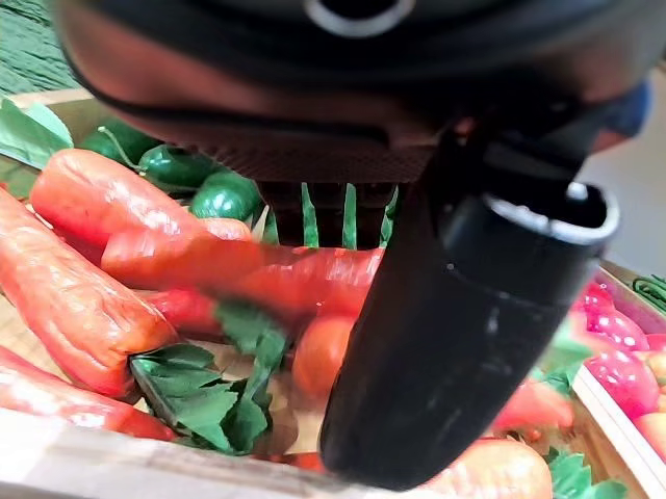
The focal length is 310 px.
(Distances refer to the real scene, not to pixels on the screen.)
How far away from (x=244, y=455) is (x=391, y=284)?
3.46 inches

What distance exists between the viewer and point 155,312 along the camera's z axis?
0.416 feet

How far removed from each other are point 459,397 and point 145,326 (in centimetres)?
11.3

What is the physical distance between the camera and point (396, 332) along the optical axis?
0.211 feet

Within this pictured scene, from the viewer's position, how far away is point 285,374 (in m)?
0.16

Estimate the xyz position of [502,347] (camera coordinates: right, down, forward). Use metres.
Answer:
(0.029, 0.016, 0.061)

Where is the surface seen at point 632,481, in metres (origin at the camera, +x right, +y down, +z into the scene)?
(0.131, 0.101, 0.143)

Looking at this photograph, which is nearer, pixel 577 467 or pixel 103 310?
pixel 103 310

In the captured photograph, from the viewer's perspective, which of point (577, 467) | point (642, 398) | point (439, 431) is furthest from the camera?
point (642, 398)

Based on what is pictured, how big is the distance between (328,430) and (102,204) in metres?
0.14

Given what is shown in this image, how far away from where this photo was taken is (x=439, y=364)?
64 mm

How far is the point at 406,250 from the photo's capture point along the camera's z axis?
60 millimetres

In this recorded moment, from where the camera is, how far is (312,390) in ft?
0.45

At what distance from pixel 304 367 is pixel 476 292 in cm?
10.4

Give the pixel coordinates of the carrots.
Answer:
(87, 303)

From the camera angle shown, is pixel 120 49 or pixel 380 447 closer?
pixel 120 49

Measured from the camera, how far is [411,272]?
60mm

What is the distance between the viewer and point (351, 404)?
0.248ft
